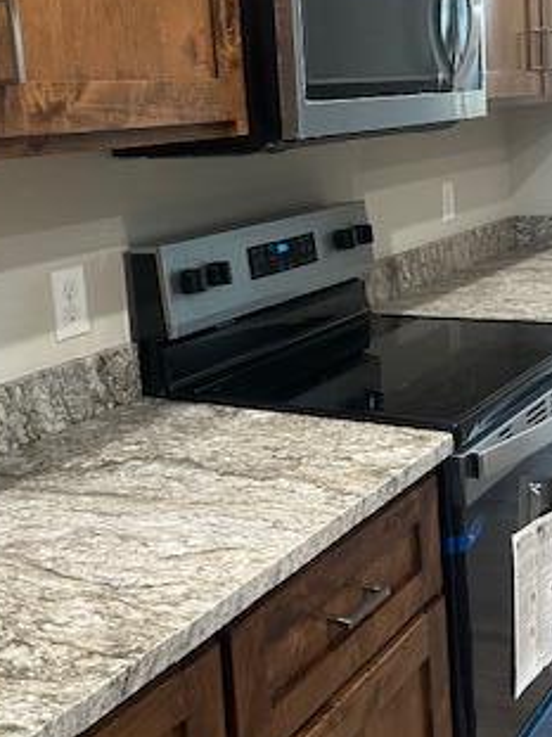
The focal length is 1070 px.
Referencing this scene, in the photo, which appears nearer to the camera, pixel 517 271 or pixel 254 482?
pixel 254 482

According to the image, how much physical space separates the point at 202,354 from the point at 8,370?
382mm

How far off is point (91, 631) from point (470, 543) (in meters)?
0.73

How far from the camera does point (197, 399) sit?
180 cm

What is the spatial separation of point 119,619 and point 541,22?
2.11 meters

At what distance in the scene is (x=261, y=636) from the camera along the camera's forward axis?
118 centimetres

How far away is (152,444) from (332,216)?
2.76 ft

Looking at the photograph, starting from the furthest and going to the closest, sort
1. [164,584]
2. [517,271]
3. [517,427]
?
[517,271]
[517,427]
[164,584]

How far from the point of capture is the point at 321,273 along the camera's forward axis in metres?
2.19

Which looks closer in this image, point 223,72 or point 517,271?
point 223,72

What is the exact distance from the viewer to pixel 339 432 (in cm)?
158

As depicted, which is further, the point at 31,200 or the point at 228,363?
the point at 228,363

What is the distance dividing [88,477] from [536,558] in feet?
2.58

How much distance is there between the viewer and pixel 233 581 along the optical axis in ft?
3.67

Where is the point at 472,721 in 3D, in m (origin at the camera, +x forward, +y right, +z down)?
(1.64, 0.29, 0.52)

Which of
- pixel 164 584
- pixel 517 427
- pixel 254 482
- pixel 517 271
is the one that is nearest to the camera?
pixel 164 584

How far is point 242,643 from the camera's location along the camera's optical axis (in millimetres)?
1146

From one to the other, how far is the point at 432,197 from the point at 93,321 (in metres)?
1.39

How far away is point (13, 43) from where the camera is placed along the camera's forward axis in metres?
1.14

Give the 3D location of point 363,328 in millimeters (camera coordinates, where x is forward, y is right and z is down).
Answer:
(2282, 187, -88)

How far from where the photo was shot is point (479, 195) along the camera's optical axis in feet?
10.3

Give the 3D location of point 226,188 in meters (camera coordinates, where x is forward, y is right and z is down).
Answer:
(2.07, -0.10, -0.35)

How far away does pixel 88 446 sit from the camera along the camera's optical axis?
1.59 meters
